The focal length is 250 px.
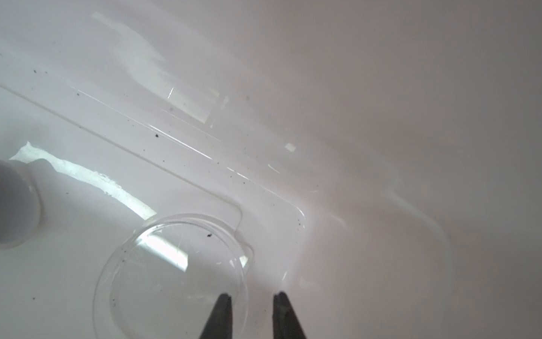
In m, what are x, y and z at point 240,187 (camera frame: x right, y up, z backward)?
(-0.022, -0.012, -0.179)

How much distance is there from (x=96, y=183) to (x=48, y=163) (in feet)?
0.097

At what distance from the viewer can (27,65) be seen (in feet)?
0.459

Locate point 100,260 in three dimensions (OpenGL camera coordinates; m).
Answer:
(-0.111, -0.055, -0.155)

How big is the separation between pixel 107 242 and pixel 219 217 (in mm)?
73

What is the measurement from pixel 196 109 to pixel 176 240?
0.085 meters

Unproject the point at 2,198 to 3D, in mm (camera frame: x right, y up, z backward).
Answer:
(-162, -16, -139)

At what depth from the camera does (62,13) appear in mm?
144

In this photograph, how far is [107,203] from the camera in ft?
0.509

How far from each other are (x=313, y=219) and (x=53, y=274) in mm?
176

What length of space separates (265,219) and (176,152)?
0.077m

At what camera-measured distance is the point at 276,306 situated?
86 mm

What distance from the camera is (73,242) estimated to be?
0.150m

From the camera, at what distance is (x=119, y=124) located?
15.6 cm

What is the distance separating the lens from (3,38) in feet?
0.447

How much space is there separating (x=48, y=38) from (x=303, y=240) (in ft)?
0.687

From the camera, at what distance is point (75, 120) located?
149mm

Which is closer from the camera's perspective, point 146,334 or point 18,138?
point 18,138

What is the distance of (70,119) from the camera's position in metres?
0.148
